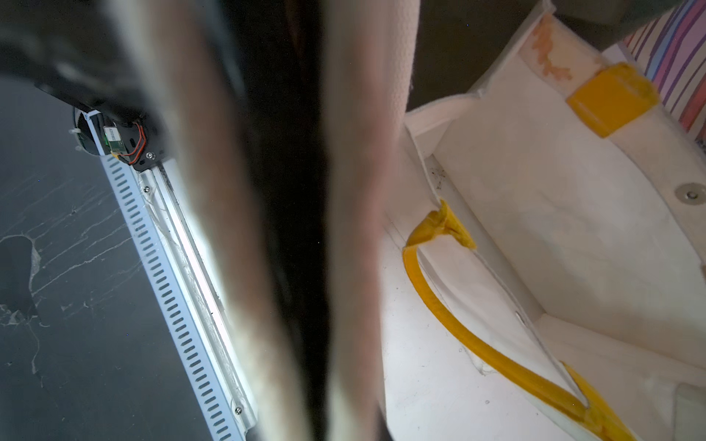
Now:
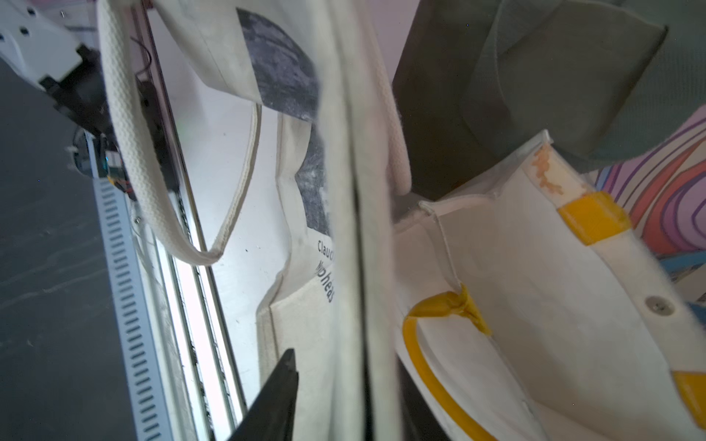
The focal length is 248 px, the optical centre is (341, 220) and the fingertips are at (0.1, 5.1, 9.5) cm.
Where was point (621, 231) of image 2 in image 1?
[646, 110]
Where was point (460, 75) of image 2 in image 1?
out of view
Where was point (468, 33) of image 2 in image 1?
out of view
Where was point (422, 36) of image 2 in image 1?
out of view
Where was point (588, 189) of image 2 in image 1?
[603, 63]
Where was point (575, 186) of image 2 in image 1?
[586, 63]
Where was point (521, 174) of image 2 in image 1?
[519, 63]
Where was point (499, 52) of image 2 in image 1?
out of view
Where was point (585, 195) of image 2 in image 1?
[599, 73]
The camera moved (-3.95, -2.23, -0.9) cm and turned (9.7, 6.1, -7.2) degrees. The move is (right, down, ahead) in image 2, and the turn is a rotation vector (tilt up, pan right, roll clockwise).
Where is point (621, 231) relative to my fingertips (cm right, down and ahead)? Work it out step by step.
Same point in image 1: (646, 110)
Lens distortion: small
Without the rotation = (646, 110) rotated by (-9.7, -6.1, 7.2) degrees = (584, 197)
Shift in x = 584 - 621 = -37 px
Pixels from centre = 584 - 341 = 243 px
Depth = (focal length * move right - pixels from centre * move ahead) / shift = (248 * (-3.95) - 243 * (-0.9)) / (-37) = (-979.6 - (-218.7)) / (-37) = -760.9 / (-37) = 20.6 cm
Right of the camera = (x - centre x) * depth / focal length = (621 - 341) * 20.6 / 248 = 23.3 cm
Down from the camera = (y - centre y) * depth / focal length = (231 - 220) * 20.6 / 248 = 0.9 cm
From the fingertips = (right, down, depth) - fingertips = (23.3, 0.9, 20.6) - (0.1, 5.1, 9.5) = (23.2, -4.2, 11.1) cm
Is that point where the fingertips would close? no
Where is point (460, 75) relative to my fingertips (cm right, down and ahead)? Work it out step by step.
Same point in image 1: out of view, so can't triangulate
Estimated depth ≈ 24.3 cm
Right of the camera ≈ 11.8 cm
Down from the camera ≈ -13.3 cm
From the fingertips = (right, down, depth) - fingertips = (11.8, -13.3, 24.3) - (0.1, 5.1, 9.5) = (11.7, -18.4, 14.8) cm
Is that point where the fingertips would close? no
